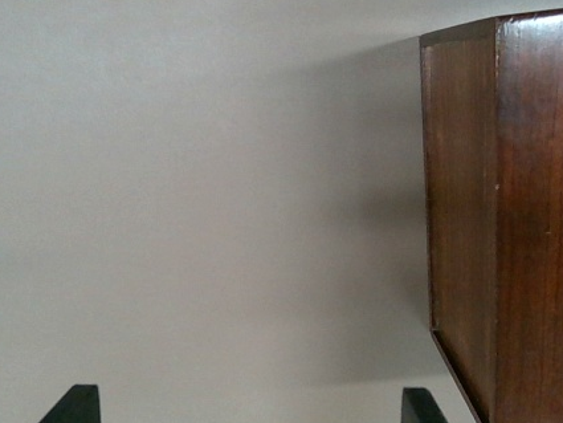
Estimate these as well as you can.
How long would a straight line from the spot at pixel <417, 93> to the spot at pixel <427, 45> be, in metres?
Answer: Roughly 0.05 m.
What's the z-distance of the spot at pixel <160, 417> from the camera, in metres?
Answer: Roughly 0.67 m.
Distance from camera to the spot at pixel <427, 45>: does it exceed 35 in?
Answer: No.
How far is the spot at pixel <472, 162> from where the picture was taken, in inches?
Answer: Roughly 16 in.
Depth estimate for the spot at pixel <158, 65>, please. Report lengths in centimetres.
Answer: Roughly 55 cm.
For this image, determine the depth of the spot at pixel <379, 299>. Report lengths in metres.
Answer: Roughly 0.62 m.
